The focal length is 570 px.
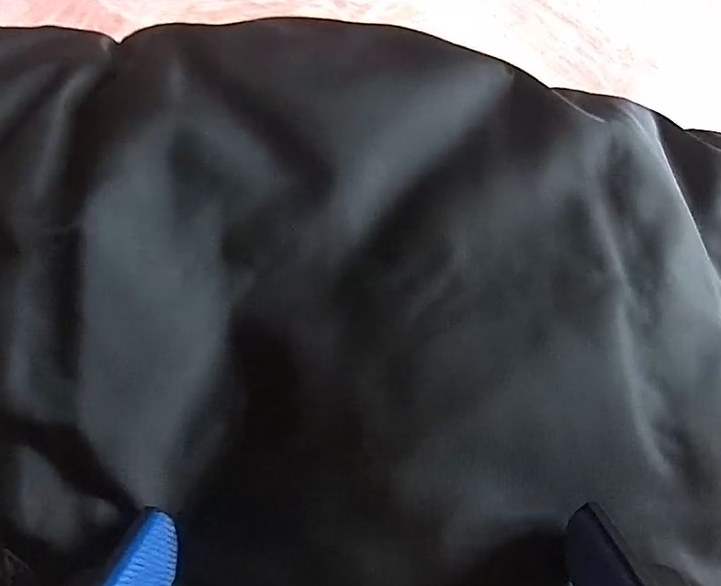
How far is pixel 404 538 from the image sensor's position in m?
0.10

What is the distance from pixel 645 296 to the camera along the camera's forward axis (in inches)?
5.35

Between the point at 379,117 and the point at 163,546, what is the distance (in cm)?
11.3

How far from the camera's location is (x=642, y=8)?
32.2 centimetres

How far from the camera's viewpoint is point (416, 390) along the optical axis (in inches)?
4.64

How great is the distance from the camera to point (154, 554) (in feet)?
0.30

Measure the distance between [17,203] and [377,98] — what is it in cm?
9.5

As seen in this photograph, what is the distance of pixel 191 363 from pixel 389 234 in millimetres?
55

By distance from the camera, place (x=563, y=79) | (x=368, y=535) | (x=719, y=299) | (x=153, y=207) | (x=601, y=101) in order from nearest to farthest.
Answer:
1. (x=368, y=535)
2. (x=153, y=207)
3. (x=719, y=299)
4. (x=601, y=101)
5. (x=563, y=79)

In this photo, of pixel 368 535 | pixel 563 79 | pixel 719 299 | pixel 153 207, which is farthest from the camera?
pixel 563 79

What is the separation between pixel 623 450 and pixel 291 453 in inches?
2.98

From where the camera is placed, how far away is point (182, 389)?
0.378 feet

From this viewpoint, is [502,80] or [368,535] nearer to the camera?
[368,535]

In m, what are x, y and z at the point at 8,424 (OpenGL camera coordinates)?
(-0.075, -0.026, -0.101)

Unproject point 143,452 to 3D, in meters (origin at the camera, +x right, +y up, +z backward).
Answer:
(-0.045, -0.032, -0.107)

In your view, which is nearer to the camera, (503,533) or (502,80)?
(503,533)

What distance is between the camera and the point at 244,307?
0.413 feet

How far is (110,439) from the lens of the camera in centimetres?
10.6

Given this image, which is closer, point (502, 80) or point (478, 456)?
point (478, 456)

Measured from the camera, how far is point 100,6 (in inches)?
8.52

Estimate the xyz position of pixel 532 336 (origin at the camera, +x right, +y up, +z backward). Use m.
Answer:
(0.040, -0.010, -0.126)

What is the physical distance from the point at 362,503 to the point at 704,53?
0.38m

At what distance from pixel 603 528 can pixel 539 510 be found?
0.02 meters
